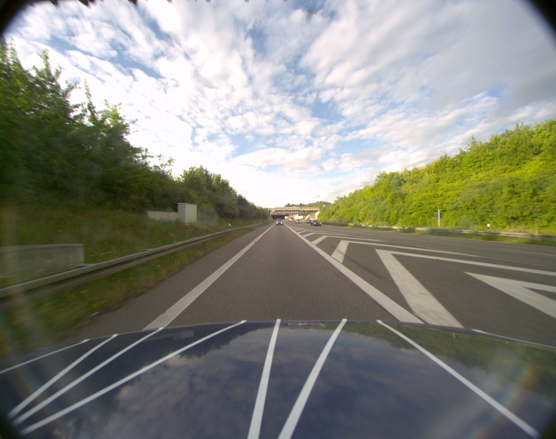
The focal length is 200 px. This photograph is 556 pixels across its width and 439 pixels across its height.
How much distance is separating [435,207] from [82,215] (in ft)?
119

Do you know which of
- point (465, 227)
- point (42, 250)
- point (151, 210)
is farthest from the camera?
point (465, 227)

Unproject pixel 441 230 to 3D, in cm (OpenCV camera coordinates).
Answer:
(1786, 102, 2143)

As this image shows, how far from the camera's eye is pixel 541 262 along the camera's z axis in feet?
23.5

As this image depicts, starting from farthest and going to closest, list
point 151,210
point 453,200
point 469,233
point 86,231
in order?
point 453,200 > point 469,233 > point 151,210 > point 86,231

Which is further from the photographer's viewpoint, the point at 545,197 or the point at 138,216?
the point at 545,197

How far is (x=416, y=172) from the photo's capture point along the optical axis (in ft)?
148

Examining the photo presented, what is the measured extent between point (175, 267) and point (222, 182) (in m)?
38.3

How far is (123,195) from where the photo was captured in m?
12.9

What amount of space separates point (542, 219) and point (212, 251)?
90.9 feet

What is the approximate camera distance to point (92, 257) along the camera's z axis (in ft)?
20.9

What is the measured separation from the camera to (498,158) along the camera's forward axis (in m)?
29.4

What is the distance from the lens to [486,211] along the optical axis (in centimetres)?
2112

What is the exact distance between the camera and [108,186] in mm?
11956

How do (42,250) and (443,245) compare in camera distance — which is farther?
(443,245)

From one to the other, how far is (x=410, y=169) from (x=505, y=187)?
29643 millimetres

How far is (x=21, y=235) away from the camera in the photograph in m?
5.69

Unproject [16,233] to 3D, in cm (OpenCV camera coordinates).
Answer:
(-783, 36, 581)

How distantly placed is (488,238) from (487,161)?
22.2m

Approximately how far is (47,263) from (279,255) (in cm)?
716

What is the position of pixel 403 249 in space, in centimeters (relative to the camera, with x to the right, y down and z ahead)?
(651, 145, 1018)

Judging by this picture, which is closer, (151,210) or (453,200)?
(151,210)

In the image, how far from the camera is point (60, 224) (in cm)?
803
